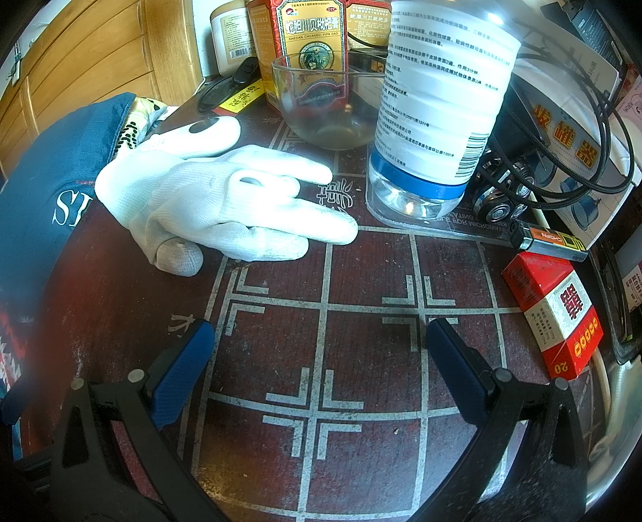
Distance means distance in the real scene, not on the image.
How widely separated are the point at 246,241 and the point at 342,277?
0.203ft

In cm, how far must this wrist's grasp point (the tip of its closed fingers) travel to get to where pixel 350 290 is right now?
3.0

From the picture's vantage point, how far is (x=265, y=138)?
9.71 inches

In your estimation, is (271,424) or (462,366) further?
(271,424)

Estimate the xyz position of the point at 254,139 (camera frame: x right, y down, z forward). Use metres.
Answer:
(-0.069, -0.129, 0.247)

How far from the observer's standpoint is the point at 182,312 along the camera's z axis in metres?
0.14

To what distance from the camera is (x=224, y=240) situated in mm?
135

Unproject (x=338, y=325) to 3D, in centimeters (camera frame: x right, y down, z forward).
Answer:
(1.2, 4.0, 13.5)

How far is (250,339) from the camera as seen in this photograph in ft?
0.43

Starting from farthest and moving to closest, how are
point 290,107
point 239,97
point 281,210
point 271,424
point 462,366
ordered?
point 239,97
point 290,107
point 281,210
point 271,424
point 462,366

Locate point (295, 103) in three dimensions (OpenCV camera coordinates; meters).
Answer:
(-0.018, -0.127, 0.179)

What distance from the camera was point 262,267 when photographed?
6.22 inches

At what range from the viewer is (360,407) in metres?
0.11

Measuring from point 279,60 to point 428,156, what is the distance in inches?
7.22

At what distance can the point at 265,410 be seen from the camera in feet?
0.35

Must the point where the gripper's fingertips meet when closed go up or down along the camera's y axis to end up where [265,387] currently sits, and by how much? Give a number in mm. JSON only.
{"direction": "down", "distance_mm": 34}

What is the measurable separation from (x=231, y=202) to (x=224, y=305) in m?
0.06

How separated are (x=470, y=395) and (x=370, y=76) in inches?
7.98

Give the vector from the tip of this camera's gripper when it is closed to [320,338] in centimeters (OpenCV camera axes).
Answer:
(0.1, 1.0, 0.2)

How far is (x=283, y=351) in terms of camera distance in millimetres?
127

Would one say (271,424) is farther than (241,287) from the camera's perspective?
No

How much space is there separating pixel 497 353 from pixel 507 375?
0.07 m

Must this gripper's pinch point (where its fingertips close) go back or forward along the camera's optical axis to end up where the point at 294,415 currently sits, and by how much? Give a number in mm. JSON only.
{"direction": "back", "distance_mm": 23}

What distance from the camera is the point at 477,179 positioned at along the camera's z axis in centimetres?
16.5

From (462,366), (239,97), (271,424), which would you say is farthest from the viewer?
(239,97)

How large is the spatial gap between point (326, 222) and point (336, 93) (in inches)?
4.16

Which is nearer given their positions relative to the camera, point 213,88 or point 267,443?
point 267,443
